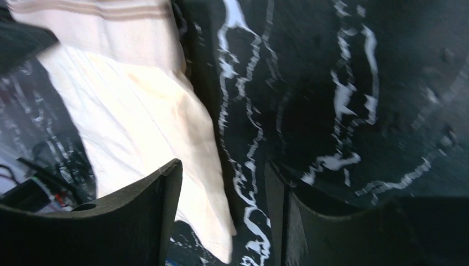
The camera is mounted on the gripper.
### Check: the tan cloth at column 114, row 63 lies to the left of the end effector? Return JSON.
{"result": true}

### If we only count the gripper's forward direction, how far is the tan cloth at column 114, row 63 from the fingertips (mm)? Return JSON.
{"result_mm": 67}

